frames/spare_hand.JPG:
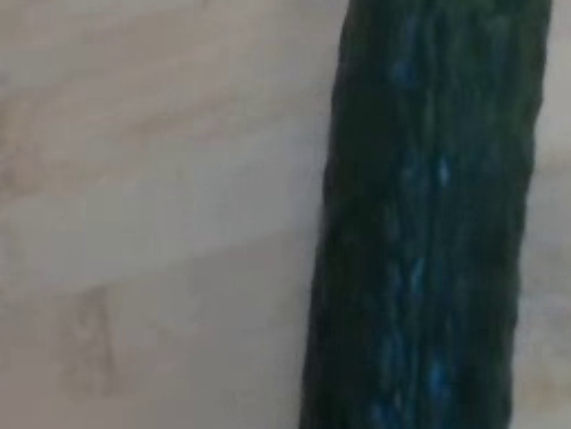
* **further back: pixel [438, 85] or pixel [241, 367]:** pixel [241, 367]
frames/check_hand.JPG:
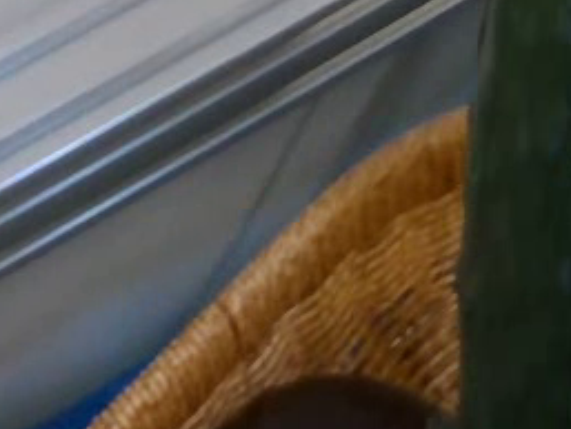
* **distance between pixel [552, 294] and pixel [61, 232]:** 0.406 m
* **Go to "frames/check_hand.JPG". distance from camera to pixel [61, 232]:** 0.525 m
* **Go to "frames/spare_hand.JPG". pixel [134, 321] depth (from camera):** 0.286 m
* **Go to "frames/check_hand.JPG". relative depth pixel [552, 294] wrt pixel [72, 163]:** -0.364 m
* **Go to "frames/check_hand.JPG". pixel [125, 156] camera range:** 0.514 m
